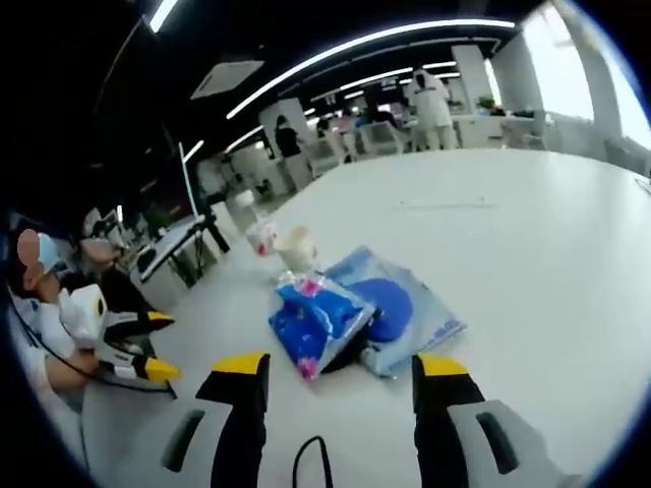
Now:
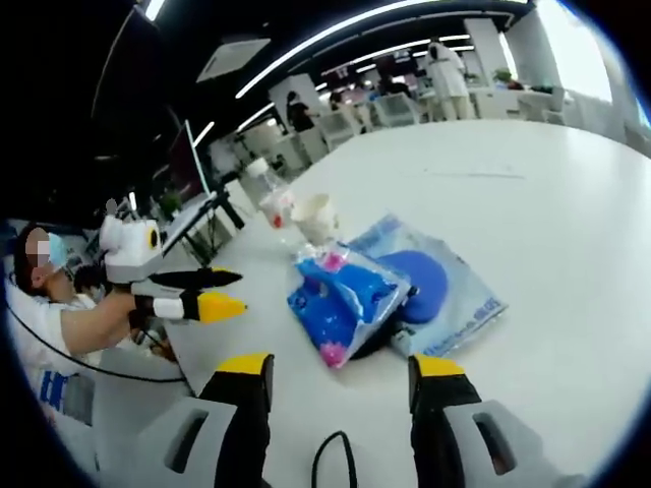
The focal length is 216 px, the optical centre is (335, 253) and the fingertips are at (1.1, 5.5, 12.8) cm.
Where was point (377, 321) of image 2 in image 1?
[344, 337]
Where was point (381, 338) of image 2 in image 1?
[349, 353]
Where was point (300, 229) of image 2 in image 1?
[282, 257]
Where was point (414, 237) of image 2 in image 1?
[384, 267]
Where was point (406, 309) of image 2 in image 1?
[372, 329]
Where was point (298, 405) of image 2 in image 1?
[277, 413]
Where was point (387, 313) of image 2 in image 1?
[352, 331]
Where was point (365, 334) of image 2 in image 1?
[335, 350]
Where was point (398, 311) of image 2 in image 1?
[364, 330]
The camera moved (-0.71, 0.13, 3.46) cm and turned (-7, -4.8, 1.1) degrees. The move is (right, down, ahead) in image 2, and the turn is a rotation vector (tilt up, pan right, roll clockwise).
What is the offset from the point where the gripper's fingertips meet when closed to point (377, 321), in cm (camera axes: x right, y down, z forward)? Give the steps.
In image 1: (344, 337)
Lens distortion: too large to triangulate
Depth ~ 15.8 cm
Right of the camera ~ 3.2 cm
Down from the camera ~ 5.3 cm
Offset = (right, down, depth) - fingertips = (3.2, 5.3, 15.8) - (1.1, 5.5, 12.8) = (2.1, -0.2, 3.0) cm
Between the fingers? no
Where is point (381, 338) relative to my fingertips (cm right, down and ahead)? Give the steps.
In image 1: (349, 353)
Lens distortion: too large to triangulate
Depth ~ 19.2 cm
Right of the camera ~ 4.4 cm
Down from the camera ~ 8.1 cm
Offset = (right, down, depth) - fingertips = (4.4, 8.1, 19.2) - (1.1, 5.5, 12.8) = (3.3, 2.6, 6.4) cm
Between the fingers? no
